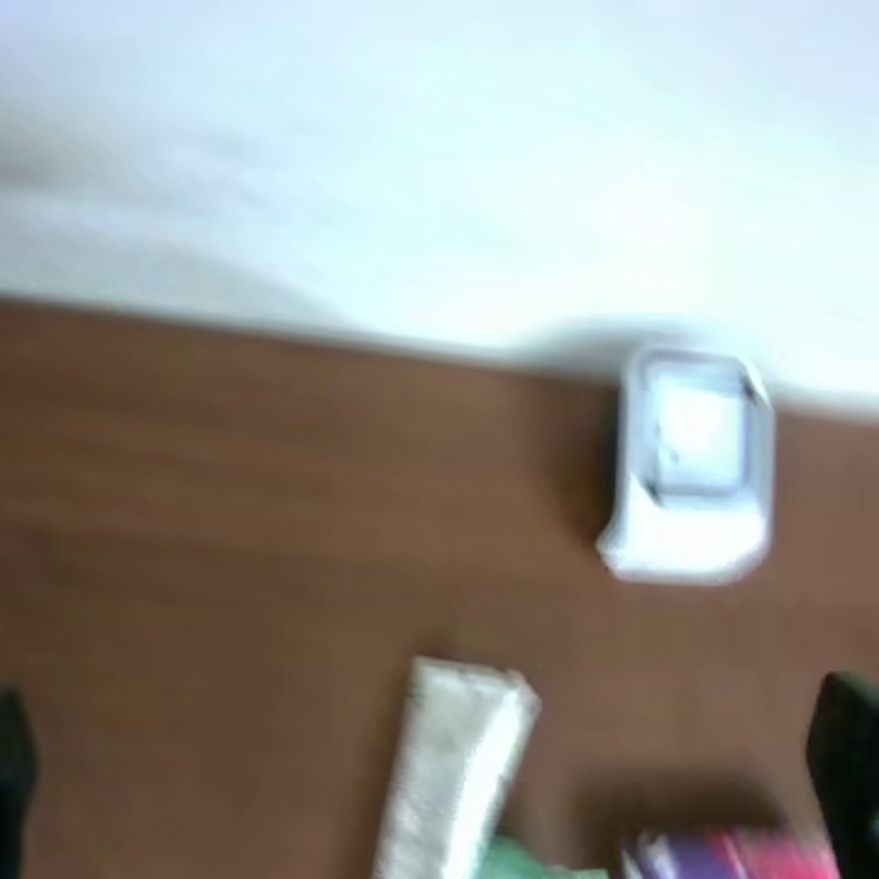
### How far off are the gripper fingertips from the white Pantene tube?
About 35.3 cm

